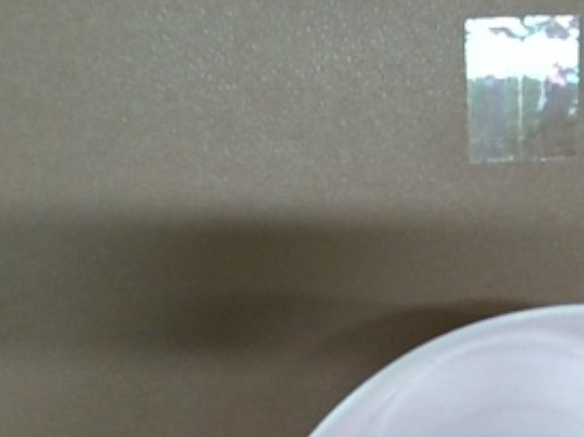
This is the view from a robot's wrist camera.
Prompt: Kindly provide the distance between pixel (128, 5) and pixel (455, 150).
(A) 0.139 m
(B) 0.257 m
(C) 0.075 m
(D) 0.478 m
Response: (C) 0.075 m

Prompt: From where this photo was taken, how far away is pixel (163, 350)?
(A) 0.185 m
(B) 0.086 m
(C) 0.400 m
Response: (A) 0.185 m

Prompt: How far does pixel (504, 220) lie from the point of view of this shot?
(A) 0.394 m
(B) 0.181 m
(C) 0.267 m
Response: (B) 0.181 m

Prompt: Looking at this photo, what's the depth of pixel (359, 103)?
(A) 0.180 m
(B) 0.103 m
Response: (A) 0.180 m

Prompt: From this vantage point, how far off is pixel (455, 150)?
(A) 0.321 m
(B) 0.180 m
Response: (B) 0.180 m

